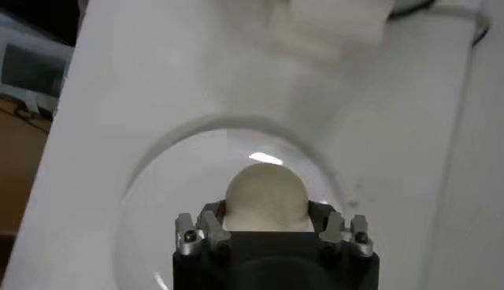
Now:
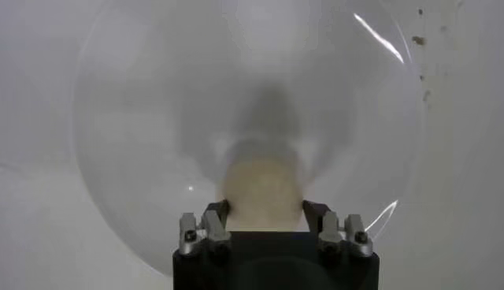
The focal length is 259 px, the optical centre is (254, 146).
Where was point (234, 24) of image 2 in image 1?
[234, 176]
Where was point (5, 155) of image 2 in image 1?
[61, 230]
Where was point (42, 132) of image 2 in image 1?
[90, 219]
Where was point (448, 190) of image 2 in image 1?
out of view
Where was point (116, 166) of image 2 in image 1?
[134, 255]
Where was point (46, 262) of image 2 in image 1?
out of view
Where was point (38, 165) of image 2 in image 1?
[80, 241]
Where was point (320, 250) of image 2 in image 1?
on the gripper
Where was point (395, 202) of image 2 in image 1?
out of view
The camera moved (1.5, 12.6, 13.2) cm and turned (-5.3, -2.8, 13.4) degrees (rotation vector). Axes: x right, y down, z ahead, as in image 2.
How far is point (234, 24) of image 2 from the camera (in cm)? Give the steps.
Same point in image 1: (234, 176)
Lens distortion: small
With the camera's turn undone = (234, 176) rotated by (5.3, 2.8, -13.4) degrees = (251, 154)
Parallax in y = 154 - 24 = 130 px
Pixels from centre = 154 - 146 = 8 px
Depth = (focal length * move down - pixels from centre * move ahead) / parallax = (259 * 12.6 - 8 * 13.2) / 130 = (3263.4 - 105.6) / 130 = 3157.8 / 130 = 24.3 cm
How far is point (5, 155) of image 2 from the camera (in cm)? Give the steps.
Same point in image 1: (61, 230)
Lens distortion: small
With the camera's turn undone = (61, 230) rotated by (5.3, 2.8, -13.4) degrees = (106, 240)
Parallax in x = 106 - 5 = 101 px
Pixels from centre = 106 - 254 = -148 px
Depth = (focal length * move right - pixels from centre * move ahead) / parallax = (259 * 1.5 - (-148) * 13.2) / 101 = (388.5 - (-1953.6)) / 101 = 2342.1 / 101 = 23.2 cm
